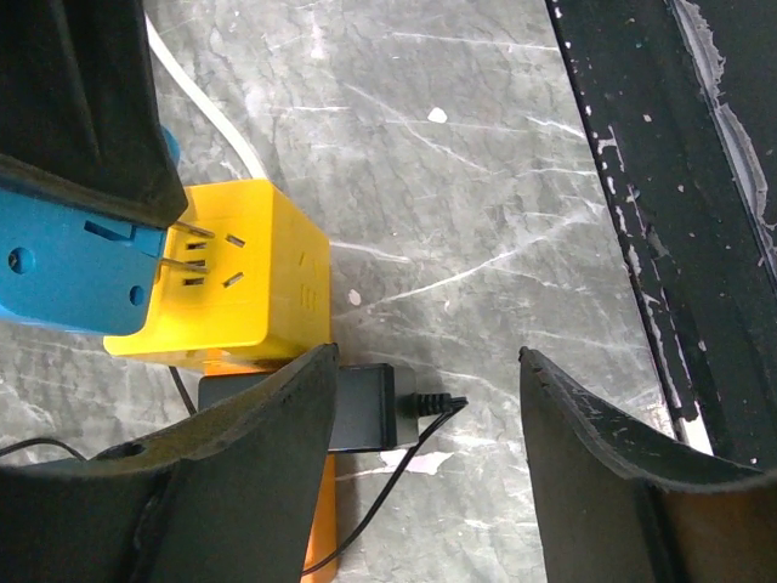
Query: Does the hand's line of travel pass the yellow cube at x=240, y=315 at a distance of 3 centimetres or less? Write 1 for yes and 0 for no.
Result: 0
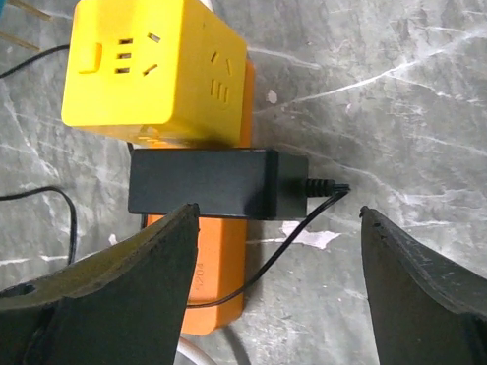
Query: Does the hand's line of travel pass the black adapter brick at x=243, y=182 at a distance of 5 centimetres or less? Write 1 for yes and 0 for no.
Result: 1
